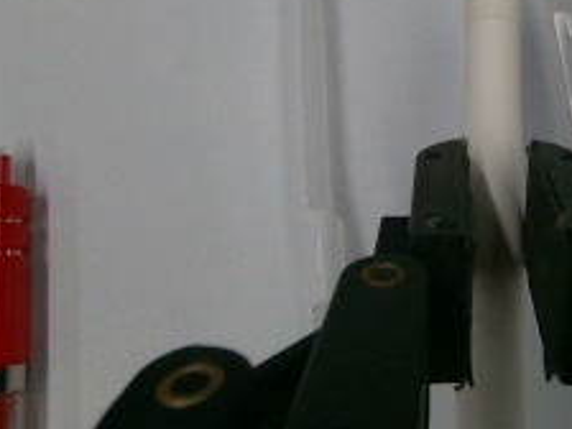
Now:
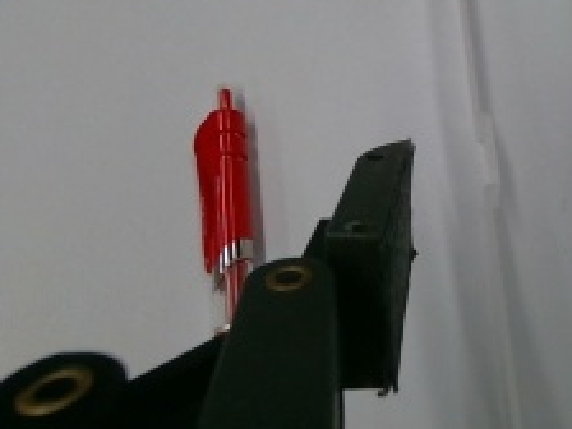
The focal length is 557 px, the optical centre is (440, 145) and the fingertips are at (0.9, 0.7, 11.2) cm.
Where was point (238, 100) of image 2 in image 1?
[23, 167]
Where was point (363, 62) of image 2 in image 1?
[190, 111]
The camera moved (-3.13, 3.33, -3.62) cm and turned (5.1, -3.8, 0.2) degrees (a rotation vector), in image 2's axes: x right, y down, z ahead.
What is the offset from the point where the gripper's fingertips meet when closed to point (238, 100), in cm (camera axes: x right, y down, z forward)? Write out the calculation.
Same point in image 1: (23, 167)
Lens distortion: small
With the camera's turn undone = (23, 167) rotated by (-5.1, 3.8, -0.2) degrees = (75, 216)
Parallax in x = 75 - 238 = -163 px
Pixels from centre = 75 - 440 = -365 px
Depth = (focal length * move right - pixels from centre * move ahead) / parallax = (557 * (-3.13) - (-365) * (-3.62)) / (-163) = (-1743.41 - 1321.3) / (-163) = -3064.71 / (-163) = 18.8 cm
Right of the camera = (x - centre x) * depth / focal length = (238 - 440) * 18.8 / 557 = -6.8 cm
Down from the camera = (y - centre y) * depth / focal length = (100 - 145) * 18.8 / 557 = -1.5 cm
From the fingertips = (right, down, depth) - fingertips = (-6.8, -1.5, 18.8) - (0.9, 0.7, 11.2) = (-7.7, -2.2, 7.6) cm
Between the fingers? no
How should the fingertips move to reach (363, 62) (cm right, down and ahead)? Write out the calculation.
Same point in image 1: (190, 111)
Lens distortion: small
With the camera's turn undone = (190, 111) rotated by (-5.1, 3.8, -0.2) degrees = (233, 162)
Parallax in x = 233 - 363 = -130 px
Pixels from centre = 233 - 440 = -207 px
Depth = (focal length * move right - pixels from centre * move ahead) / parallax = (557 * (-3.13) - (-207) * (-3.62)) / (-130) = (-1743.41 - 749.34) / (-130) = -2492.75 / (-130) = 19.2 cm
Right of the camera = (x - centre x) * depth / focal length = (363 - 440) * 19.2 / 557 = -2.7 cm
Down from the camera = (y - centre y) * depth / focal length = (62 - 145) * 19.2 / 557 = -2.9 cm
From the fingertips = (right, down, depth) - fingertips = (-2.7, -2.9, 19.2) - (0.9, 0.7, 11.2) = (-3.6, -3.6, 8.0) cm
Between the fingers? no
